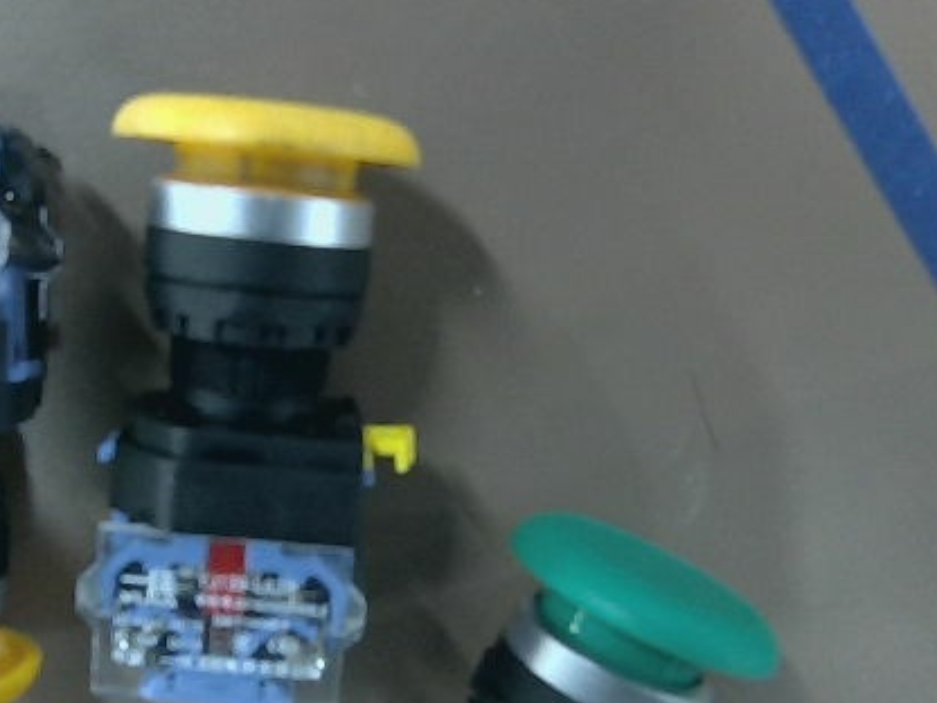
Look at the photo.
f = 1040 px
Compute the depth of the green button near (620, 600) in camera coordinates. The green button near (620, 600) sits about 12.9 centimeters away.
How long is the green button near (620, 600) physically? I make the green button near (620, 600) about 3.5 centimeters.
